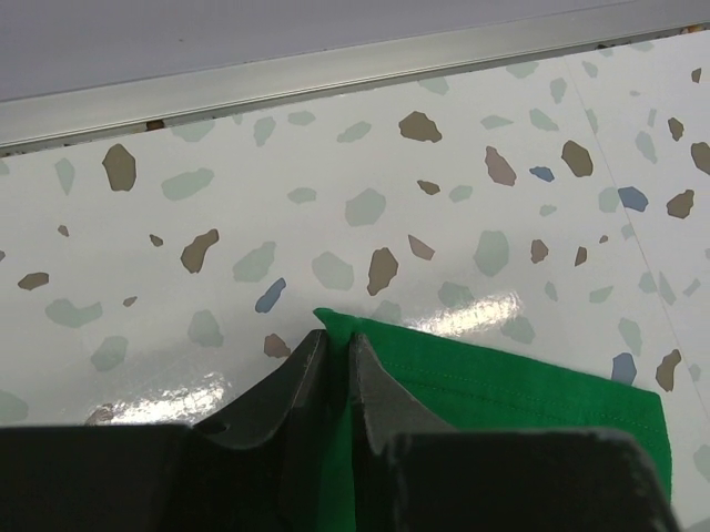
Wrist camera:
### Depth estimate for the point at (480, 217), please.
19.0 cm

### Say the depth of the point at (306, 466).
9.8 cm

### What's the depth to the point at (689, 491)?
17.8 cm

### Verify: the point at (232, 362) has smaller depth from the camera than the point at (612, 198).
yes

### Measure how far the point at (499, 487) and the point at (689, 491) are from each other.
20.9 cm

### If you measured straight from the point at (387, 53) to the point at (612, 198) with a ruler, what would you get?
12.6 cm

